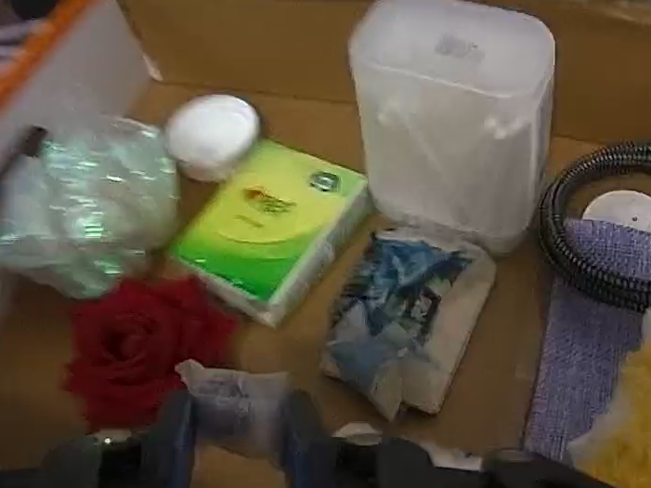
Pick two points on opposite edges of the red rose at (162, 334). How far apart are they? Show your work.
Real size ≈ 6.0 cm
Edge pixels: (66, 389), (217, 303)
Apparent size = √((217 - 66)² + (389 - 303)²) = 174 px
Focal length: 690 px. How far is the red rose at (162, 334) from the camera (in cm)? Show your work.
Depth = focal length · real size / apparent size = 690 · 6.0 / 174 = 23.8 cm
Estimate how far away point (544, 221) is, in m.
0.236
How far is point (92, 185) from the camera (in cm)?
24.2
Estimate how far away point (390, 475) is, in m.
0.087
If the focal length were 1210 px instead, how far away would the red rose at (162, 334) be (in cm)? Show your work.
Depth = focal length · real size / apparent size = 1210 · 6.0 / 174 = 41.7 cm
